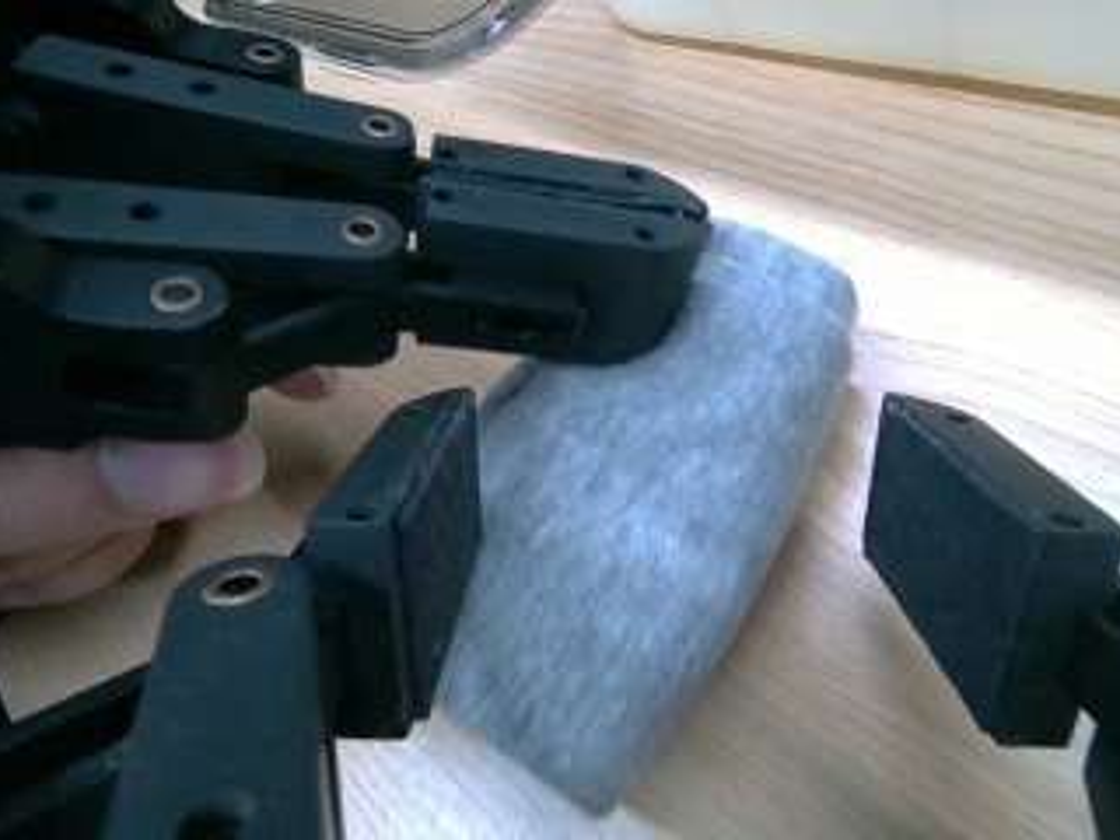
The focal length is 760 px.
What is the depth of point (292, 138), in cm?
10.3
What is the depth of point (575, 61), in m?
0.219
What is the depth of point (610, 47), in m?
0.218
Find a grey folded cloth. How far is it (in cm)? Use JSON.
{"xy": [666, 509], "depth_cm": 10.3}
